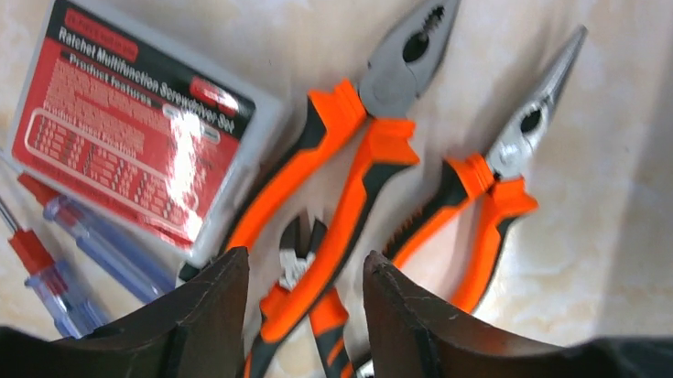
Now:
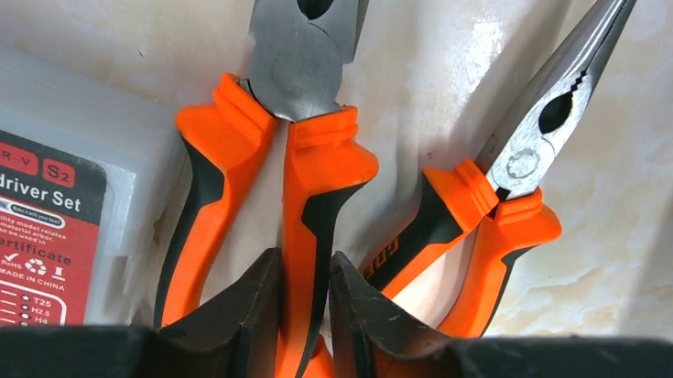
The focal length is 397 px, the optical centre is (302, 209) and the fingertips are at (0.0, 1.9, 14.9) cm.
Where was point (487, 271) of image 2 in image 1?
[485, 236]
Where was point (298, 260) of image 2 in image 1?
[349, 208]
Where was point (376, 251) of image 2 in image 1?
[404, 219]
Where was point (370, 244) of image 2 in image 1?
[401, 217]
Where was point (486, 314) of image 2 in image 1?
[485, 275]
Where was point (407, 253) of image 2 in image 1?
[428, 215]
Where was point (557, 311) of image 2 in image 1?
[544, 301]
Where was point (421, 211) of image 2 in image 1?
[440, 187]
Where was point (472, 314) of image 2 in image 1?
[473, 275]
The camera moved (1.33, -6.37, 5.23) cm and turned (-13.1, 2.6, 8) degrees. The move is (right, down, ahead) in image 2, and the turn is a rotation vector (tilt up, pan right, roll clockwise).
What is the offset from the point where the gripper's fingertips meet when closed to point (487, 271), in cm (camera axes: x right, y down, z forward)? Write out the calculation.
Match in image 1: (485, 236)
Lens distortion: small
With the camera's turn undone = (485, 236) rotated by (13.1, -2.6, -8) degrees = (462, 121)
Shift in y = 121 − 271 = -150 px
Pixels from centre = 121 − 209 = -88 px
Depth = (focal length × move down − pixels from centre × move ahead) ÷ shift = (397 × (-6.37) − (-88) × 5.23) ÷ (-150) = (-2528.89 − (-460.24)) ÷ (-150) = -2068.65 ÷ (-150) = 13.8 cm
Right of the camera = (x − centre x) × depth ÷ focal length = (487 − 302) × 13.8 ÷ 397 = 6.4 cm
Down from the camera = (y − centre y) × depth ÷ focal length = (271 − 209) × 13.8 ÷ 397 = 2.2 cm
Offset = (right, down, depth) − fingertips = (6.4, 2.2, 13.8) − (0.0, 1.9, 14.9) = (6.4, 0.3, -1.1) cm
If I closed now, would that point be between the fingertips? no
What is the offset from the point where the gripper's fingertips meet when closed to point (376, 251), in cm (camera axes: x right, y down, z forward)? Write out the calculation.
Match in image 1: (404, 219)
Lens distortion: small
With the camera's turn undone = (404, 219) rotated by (13.1, -2.6, -8) degrees = (381, 114)
Shift in y = 114 − 251 = -137 px
Pixels from centre = 114 − 209 = -95 px
Depth = (focal length × move down − pixels from centre × move ahead) ÷ shift = (397 × (-6.37) − (-95) × 5.23) ÷ (-137) = (-2528.89 − (-496.85)) ÷ (-137) = -2032.04 ÷ (-137) = 14.8 cm
Right of the camera = (x − centre x) × depth ÷ focal length = (376 − 302) × 14.8 ÷ 397 = 2.8 cm
Down from the camera = (y − centre y) × depth ÷ focal length = (251 − 209) × 14.8 ÷ 397 = 1.6 cm
Offset = (right, down, depth) − fingertips = (2.8, 1.6, 14.8) − (0.0, 1.9, 14.9) = (2.8, -0.3, -0.1) cm
If I closed now, would that point be between the fingertips? maybe
